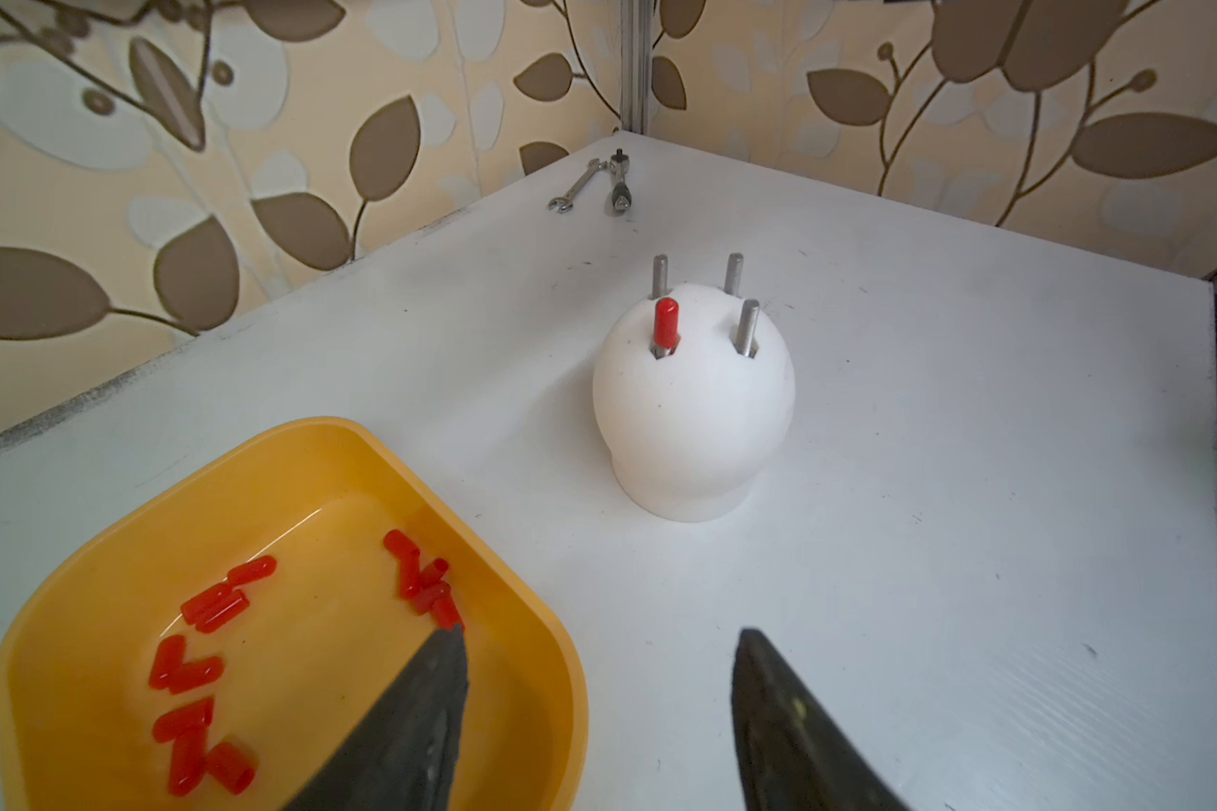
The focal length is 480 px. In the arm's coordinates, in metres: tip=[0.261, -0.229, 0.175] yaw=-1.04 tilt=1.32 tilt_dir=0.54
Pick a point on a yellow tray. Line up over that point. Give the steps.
Yellow tray: at (301, 438)
Spot straight below the gripper: below the picture
Gap right in the picture: about -0.181 m
Gap up in the picture: about 0.155 m
Picture right, in the arm's axes = (cos(yaw), sin(yaw)) = (cos(-1.04), sin(-1.04)) = (0.506, -0.862)
Picture up, in the arm's axes = (-sin(yaw), cos(yaw)) = (0.862, 0.506)
Move = gap right * picture right + gap up * picture up = -0.181 * (0.506, -0.862) + 0.155 * (0.862, 0.506) = (0.042, 0.234) m
Goal = tip + move = (0.261, -0.229) + (0.042, 0.234) = (0.303, 0.005) m
Distance to move = sqrt(0.042^2 + 0.234^2) = 0.238 m
Already lined up (within 0.02 m)? 0.238 >= 0.02, so no
